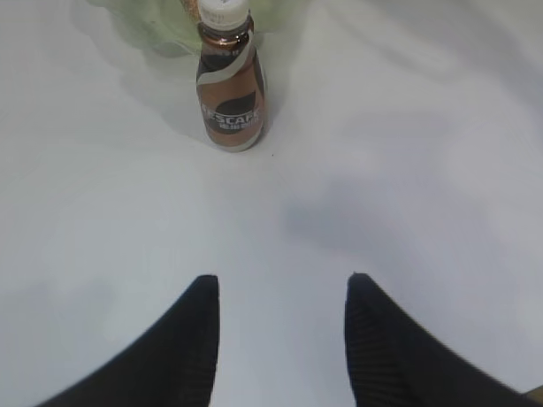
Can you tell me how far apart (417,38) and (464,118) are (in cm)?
10.3

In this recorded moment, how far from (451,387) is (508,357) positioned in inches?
13.11

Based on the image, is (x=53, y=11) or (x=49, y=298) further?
(x=53, y=11)

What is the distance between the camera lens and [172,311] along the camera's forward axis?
0.10m

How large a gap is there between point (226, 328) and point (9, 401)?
16.7cm

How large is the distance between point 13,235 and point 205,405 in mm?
341

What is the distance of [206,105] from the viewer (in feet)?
1.12

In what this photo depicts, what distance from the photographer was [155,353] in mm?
80

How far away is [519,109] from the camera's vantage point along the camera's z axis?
0.43m

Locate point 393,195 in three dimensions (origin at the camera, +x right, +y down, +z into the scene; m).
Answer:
(0.110, -0.008, 0.393)

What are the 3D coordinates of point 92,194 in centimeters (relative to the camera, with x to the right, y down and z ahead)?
(-15.9, -0.8, 38.9)

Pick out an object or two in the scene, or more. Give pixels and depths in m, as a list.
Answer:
- coffee bottle (229,81): 0.313 m

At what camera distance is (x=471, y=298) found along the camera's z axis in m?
0.36

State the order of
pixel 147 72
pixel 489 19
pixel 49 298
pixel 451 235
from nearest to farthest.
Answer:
pixel 49 298 → pixel 451 235 → pixel 147 72 → pixel 489 19

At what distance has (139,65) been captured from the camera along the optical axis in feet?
1.44

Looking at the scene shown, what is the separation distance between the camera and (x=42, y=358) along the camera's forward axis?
34.1 cm

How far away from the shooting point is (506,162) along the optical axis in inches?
15.98

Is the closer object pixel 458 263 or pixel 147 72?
pixel 458 263
